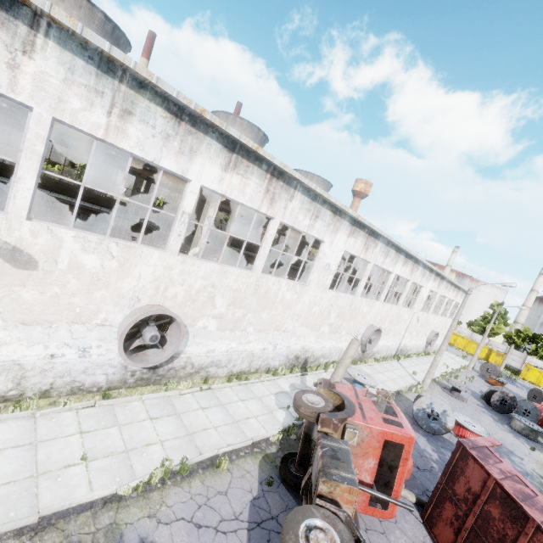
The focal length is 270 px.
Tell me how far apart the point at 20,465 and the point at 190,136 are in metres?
9.82

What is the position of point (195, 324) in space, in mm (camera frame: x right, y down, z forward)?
(-3129, 2185, 11188)

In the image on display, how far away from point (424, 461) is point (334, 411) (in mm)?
7281

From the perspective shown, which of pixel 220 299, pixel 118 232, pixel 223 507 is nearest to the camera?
pixel 223 507

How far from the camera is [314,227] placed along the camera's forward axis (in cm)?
1388

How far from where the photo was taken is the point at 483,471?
7977 millimetres

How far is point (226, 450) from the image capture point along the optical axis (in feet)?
29.8

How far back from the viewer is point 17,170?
21.6ft

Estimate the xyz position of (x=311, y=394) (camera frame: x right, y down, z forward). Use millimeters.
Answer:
(1374, 4180, 9258)

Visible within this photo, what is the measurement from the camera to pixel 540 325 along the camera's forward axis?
73.1 meters

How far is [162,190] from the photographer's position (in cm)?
3256

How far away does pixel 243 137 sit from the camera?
9.37m

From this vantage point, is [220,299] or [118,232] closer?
[220,299]

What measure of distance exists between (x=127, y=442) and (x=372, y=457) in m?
7.29

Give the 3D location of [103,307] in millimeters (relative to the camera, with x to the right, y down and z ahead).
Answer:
(-5394, 1155, 8695)

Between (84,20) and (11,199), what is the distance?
91745 millimetres

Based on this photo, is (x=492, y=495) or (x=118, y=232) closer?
(x=492, y=495)

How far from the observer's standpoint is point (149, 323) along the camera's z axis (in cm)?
970

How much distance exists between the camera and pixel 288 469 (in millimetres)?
8914

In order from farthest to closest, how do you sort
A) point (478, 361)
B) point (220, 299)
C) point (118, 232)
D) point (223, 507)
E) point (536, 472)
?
point (478, 361)
point (118, 232)
point (536, 472)
point (220, 299)
point (223, 507)

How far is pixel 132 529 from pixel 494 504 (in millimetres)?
9308

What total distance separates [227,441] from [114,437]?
3.61 meters
